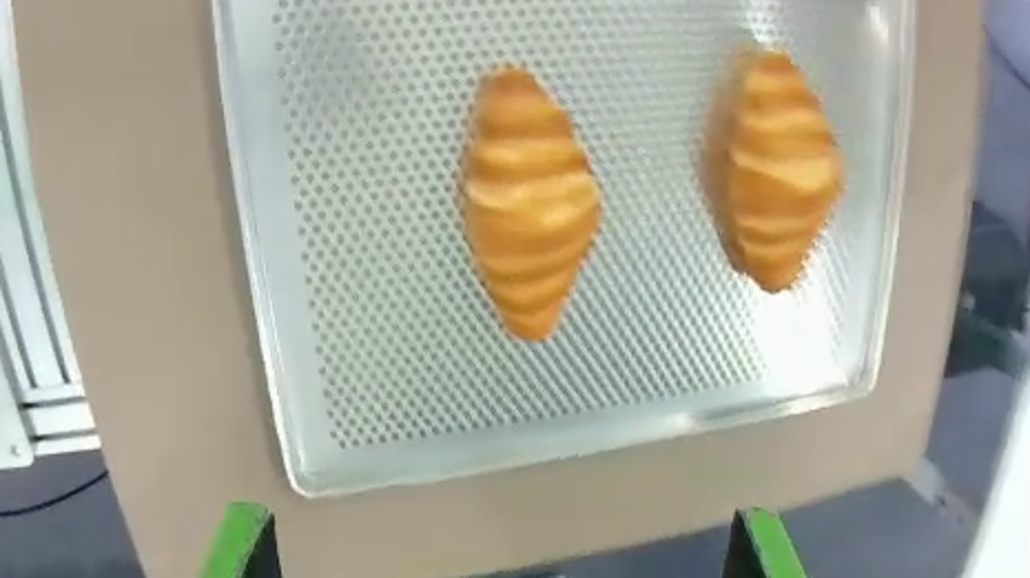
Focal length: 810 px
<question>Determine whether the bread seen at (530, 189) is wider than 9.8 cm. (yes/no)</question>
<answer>no</answer>
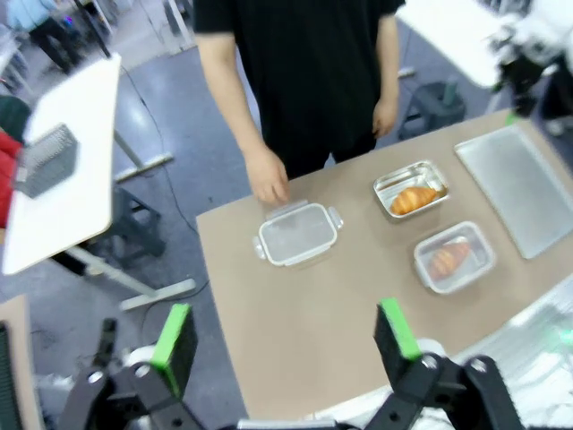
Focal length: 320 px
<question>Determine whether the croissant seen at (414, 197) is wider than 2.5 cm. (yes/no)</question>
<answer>yes</answer>
